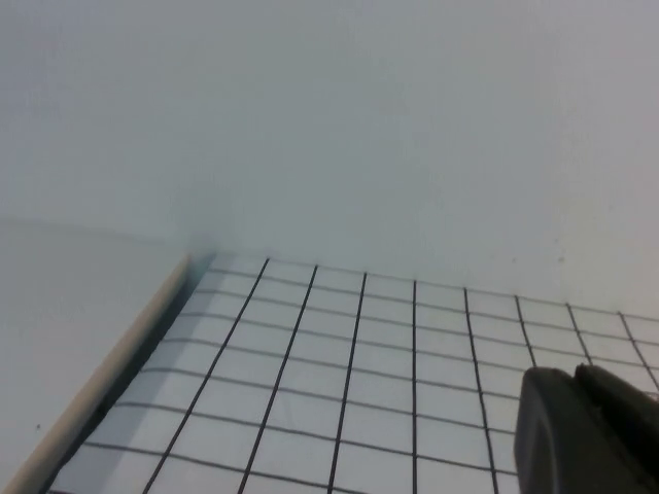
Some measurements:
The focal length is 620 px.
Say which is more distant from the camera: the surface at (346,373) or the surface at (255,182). The surface at (255,182), it's more distant.
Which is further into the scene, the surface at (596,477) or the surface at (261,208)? The more distant is the surface at (261,208).
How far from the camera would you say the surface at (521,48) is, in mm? Around 498 mm.
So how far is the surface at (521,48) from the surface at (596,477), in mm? They're about 475 mm apart.
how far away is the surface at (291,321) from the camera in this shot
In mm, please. Maybe 515 mm.
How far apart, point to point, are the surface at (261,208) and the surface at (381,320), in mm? Looks like 158 mm.
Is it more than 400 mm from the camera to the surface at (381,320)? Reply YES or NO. YES
